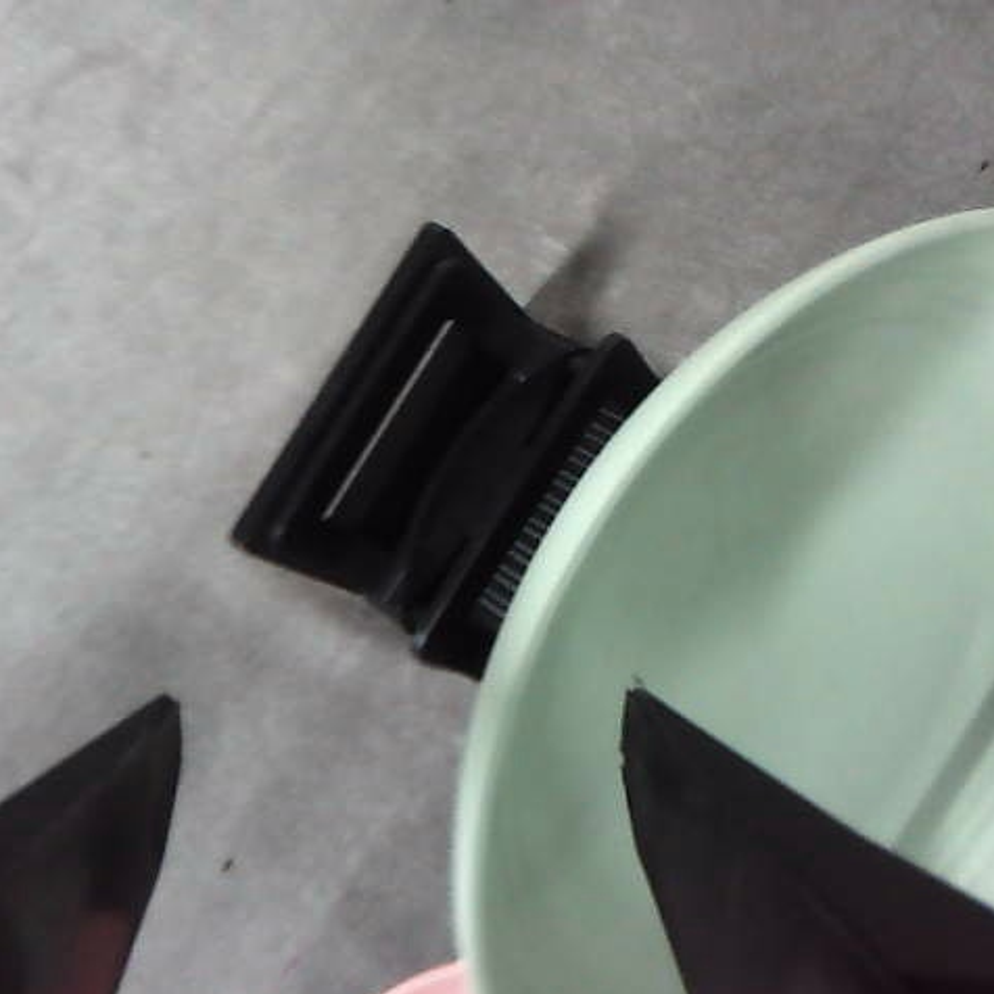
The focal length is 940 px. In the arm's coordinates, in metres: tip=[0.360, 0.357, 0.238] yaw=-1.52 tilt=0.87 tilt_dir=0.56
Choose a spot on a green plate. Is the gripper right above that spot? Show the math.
Green plate: pixel (798, 629)
Where the gripper would land: (462, 738)
Offset right in the image ≈ 0.039 m
Offset up in the image ≈ 0.029 m
Image right, in the arm's axes = (cos(yaw), sin(yaw)) = (cos(-1.52), sin(-1.52)) = (0.051, -0.999)
Image up, in the arm's axes = (-sin(yaw), cos(yaw)) = (0.999, 0.051)
Move = offset right × image right + offset up × image up = 0.039 × (0.051, -0.999) + 0.029 × (0.999, 0.051) = (0.031, -0.037) m
Goal = tip + move = (0.360, 0.357) + (0.031, -0.037) = (0.391, 0.320) m
Distance to move = √(0.031² + (-0.037)²) = 0.048 m
Lined up (within 0.02 m)? 0.048 ≥ 0.02, so no
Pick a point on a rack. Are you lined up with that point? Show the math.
Rack: pixel (431, 450)
Where the gripper would land: (462, 738)
Offset right in the image ≈ -0.075 m
Offset up in the image ≈ 0.113 m
Image right, in the arm's axes = (cos(yaw), sin(yaw)) = (cos(-1.52), sin(-1.52)) = (0.051, -0.999)
Image up, in the arm's axes = (-sin(yaw), cos(yaw)) = (0.999, 0.051)
Move = offset right × image right + offset up × image up = -0.075 × (0.051, -0.999) + 0.113 × (0.999, 0.051) = (0.109, 0.081) m
Goal = tip + move = (0.360, 0.357) + (0.109, 0.081) = (0.469, 0.438) m
Distance to move = √(0.109² + 0.081²) = 0.136 m
Lined up (within 0.02 m)? 0.136 ≥ 0.02, so no
